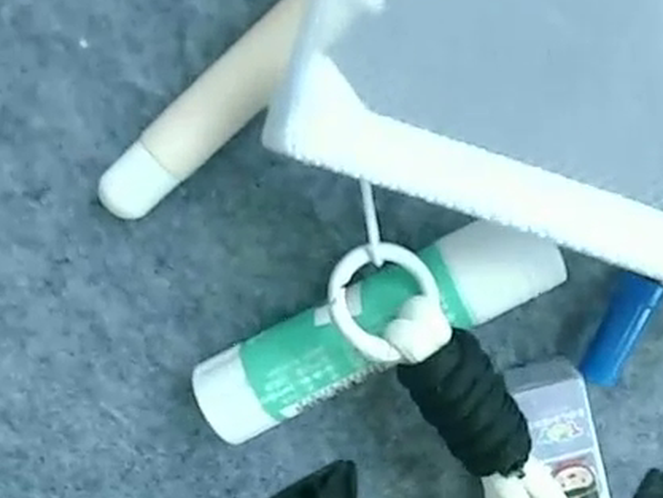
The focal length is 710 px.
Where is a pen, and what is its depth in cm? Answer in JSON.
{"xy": [205, 113], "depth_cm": 14.3}
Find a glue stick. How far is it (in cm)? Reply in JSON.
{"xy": [309, 357], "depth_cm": 14.9}
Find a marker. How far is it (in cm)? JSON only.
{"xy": [617, 326], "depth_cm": 15.8}
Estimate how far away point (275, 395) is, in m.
0.151
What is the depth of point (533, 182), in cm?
11.6
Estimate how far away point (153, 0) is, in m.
0.145
